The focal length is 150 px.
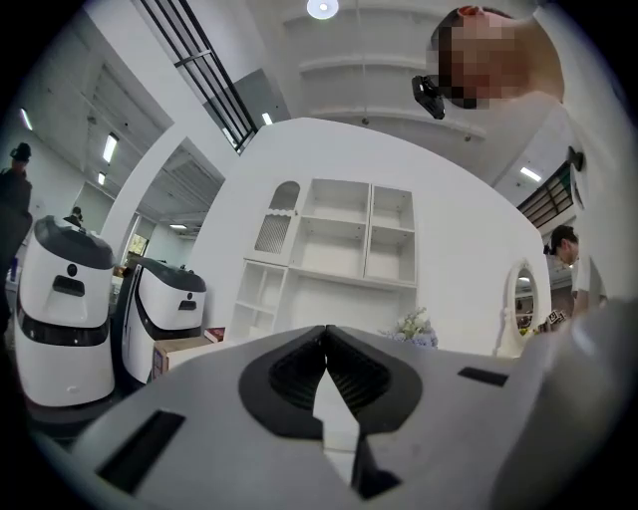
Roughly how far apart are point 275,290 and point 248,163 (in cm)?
175.1

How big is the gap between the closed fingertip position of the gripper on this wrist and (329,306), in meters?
0.939

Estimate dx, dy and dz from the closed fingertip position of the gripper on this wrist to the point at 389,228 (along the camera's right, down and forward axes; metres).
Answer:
(0.378, -0.200, 0.720)

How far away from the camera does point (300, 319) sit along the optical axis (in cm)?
99.7

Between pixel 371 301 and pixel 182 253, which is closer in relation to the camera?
pixel 371 301

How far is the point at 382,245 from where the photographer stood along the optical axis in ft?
3.434

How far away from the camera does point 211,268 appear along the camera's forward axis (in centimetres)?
129.0

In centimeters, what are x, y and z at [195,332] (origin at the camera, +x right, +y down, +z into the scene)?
(-101.4, 63.0, 91.2)

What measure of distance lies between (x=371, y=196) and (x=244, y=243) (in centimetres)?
113.0

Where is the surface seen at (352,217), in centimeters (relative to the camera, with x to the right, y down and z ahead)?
(22.7, -27.9, 113.3)

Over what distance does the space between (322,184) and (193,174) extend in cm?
239.0

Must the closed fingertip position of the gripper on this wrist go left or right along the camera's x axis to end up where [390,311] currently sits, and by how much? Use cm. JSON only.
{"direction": "right", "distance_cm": 44.0}

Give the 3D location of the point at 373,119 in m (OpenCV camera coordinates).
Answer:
(1.459, -3.913, 3.384)

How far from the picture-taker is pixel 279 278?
1113 millimetres

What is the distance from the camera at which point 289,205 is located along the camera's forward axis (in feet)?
3.045

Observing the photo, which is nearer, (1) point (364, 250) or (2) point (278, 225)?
(1) point (364, 250)

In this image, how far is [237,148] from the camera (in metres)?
1.905

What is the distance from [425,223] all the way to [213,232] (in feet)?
6.698

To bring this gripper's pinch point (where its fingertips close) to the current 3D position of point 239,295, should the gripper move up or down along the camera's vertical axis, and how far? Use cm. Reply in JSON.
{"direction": "down", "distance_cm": 19.3}

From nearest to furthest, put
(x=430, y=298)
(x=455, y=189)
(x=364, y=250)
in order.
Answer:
(x=364, y=250) < (x=430, y=298) < (x=455, y=189)

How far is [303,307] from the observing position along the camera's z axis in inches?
40.20

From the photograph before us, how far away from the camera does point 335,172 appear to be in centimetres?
136.1

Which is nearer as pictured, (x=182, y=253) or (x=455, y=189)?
(x=455, y=189)

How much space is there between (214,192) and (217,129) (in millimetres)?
1235

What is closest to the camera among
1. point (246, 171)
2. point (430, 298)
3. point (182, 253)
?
point (430, 298)

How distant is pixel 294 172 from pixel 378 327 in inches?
63.09

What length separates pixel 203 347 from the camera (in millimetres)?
558
